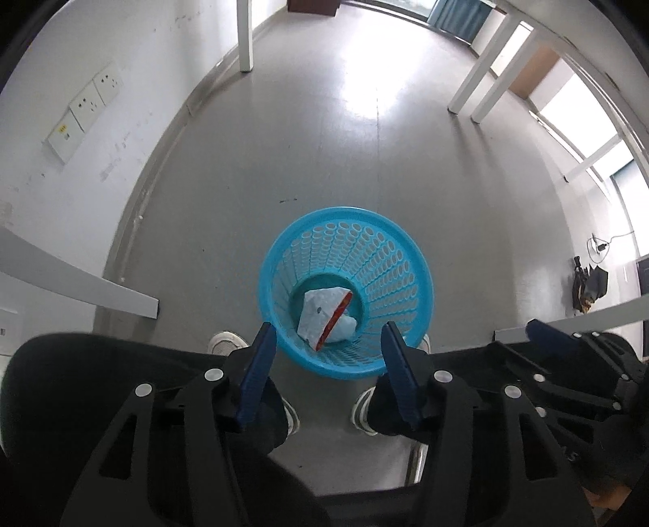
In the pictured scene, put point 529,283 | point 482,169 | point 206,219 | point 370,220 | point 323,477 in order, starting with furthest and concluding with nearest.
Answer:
point 482,169, point 529,283, point 206,219, point 323,477, point 370,220

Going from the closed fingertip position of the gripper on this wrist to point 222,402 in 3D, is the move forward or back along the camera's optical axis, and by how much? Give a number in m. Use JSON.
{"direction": "back", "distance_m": 0.061}

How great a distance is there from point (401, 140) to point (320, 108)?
334mm

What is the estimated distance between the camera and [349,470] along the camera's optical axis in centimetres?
48.5

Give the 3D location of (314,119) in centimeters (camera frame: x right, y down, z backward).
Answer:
(-5.1, -54.0, -78.6)

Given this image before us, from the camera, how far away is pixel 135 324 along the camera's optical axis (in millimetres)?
503

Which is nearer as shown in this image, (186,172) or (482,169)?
(186,172)

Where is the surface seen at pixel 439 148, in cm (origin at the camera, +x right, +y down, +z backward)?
(45.2, -48.6, -85.2)

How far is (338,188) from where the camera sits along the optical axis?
71.0 centimetres

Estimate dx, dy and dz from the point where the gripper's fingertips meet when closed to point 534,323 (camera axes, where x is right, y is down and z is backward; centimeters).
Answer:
(16.7, 1.0, -1.7)

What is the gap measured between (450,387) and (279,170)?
0.736 m

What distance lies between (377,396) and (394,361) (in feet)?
1.408

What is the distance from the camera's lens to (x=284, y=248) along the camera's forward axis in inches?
14.89

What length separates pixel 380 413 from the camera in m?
0.418

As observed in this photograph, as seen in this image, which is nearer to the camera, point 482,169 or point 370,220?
point 370,220

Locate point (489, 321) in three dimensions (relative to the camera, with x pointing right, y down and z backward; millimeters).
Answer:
(517, 170, -666)

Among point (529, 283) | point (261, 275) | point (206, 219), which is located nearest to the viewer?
point (261, 275)

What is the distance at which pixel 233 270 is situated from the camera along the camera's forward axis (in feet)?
1.941

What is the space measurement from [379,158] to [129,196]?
0.803 m

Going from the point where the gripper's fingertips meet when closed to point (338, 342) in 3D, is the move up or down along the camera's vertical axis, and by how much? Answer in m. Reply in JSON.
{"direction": "down", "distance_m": 0.131}

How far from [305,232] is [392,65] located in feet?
4.441

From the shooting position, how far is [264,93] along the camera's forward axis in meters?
0.803

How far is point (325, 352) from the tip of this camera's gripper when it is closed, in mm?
377

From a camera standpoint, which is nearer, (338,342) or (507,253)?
(338,342)

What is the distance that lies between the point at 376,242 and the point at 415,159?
548 millimetres

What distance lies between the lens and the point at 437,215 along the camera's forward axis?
0.743 metres

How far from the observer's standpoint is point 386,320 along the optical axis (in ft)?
1.607
